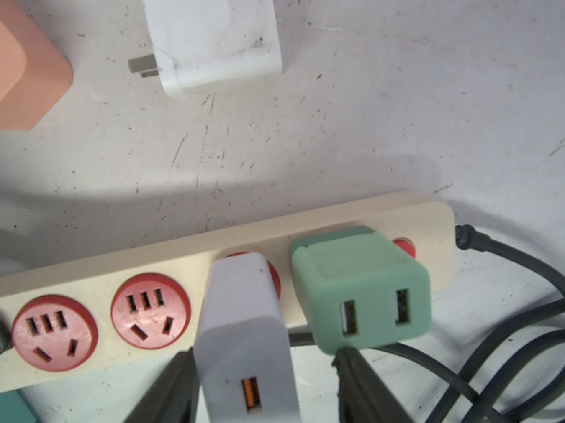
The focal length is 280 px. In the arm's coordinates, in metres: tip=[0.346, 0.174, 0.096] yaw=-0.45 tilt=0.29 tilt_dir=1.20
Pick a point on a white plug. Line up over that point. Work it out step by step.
White plug: at (248, 307)
Where the gripper would land: (264, 365)
Error right in the image: about -0.005 m
Error up in the image: about 0.020 m
Image right, in the arm's axes = (cos(yaw), sin(yaw)) = (cos(-0.45), sin(-0.45)) = (0.900, -0.435)
Image up, in the arm's axes = (-sin(yaw), cos(yaw)) = (0.435, 0.900)
Move = error right * image right + error up * image up = -0.005 * (0.900, -0.435) + 0.020 * (0.435, 0.900) = (0.004, 0.020) m
New position = tip + move = (0.346, 0.174) + (0.004, 0.020) = (0.350, 0.194) m
Length of the move = sqrt(0.004^2 + 0.020^2) = 0.02040 m
Lined up already (within 0.02 m)? 0.02040 >= 0.02, so no
